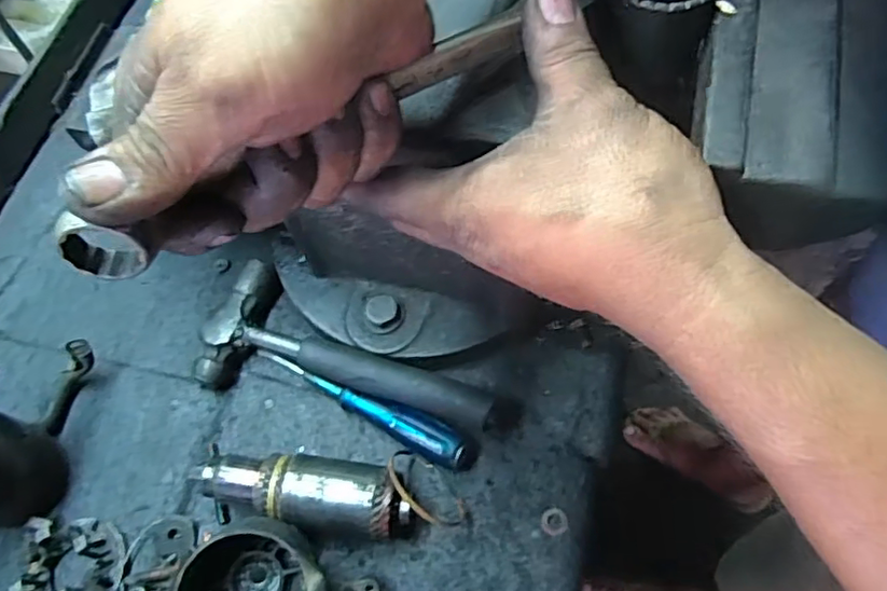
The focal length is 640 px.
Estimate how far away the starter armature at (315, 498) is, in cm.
45.1
